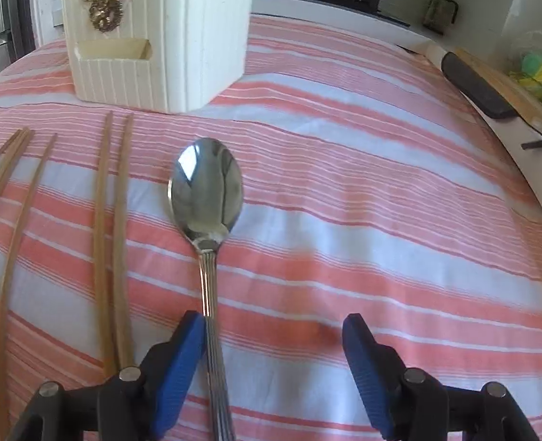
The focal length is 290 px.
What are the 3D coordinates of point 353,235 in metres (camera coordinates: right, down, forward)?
(0.046, 0.008, 0.161)

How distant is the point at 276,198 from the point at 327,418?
122mm

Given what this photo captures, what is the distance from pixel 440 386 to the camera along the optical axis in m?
0.063

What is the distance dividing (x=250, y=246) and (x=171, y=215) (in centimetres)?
4.8

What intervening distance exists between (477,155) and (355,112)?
0.497 ft

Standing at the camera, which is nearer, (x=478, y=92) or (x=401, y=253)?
(x=401, y=253)

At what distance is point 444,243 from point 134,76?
0.264 meters

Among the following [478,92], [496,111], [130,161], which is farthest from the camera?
[478,92]

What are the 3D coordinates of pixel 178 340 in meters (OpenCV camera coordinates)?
(-0.031, 0.040, 0.089)

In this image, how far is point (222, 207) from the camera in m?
0.151

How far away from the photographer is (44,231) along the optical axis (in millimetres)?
136

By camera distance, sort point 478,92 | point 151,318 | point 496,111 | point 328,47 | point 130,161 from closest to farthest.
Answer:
point 151,318 → point 130,161 → point 496,111 → point 478,92 → point 328,47

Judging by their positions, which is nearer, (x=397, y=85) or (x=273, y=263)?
(x=273, y=263)

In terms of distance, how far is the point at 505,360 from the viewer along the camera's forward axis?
11.6 centimetres

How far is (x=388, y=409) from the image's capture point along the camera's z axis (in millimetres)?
61

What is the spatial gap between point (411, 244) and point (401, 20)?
2.462ft

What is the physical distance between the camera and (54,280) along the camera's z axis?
0.390 ft

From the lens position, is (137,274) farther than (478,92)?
No

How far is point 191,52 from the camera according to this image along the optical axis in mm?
189

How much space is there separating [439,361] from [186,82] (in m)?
0.249

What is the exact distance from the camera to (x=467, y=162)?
244mm

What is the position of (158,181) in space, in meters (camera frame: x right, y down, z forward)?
(-0.069, -0.025, 0.172)

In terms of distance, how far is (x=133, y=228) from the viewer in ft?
0.483
